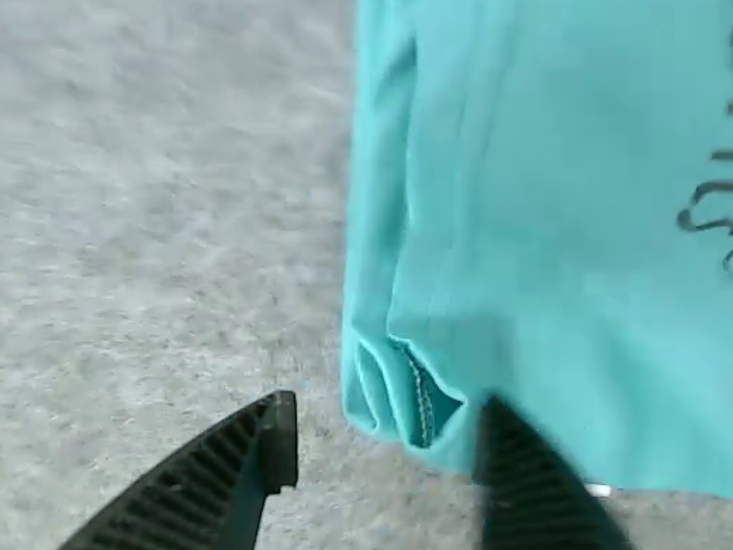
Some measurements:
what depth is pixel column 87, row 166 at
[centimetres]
approximately 14.4 cm

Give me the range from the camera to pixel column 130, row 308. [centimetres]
approximately 16.0 cm

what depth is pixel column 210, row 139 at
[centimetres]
approximately 14.4 cm

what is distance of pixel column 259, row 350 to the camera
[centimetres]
approximately 16.7 cm

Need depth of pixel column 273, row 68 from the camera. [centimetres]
approximately 13.8 cm

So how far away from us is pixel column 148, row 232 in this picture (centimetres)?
approximately 15.2 cm

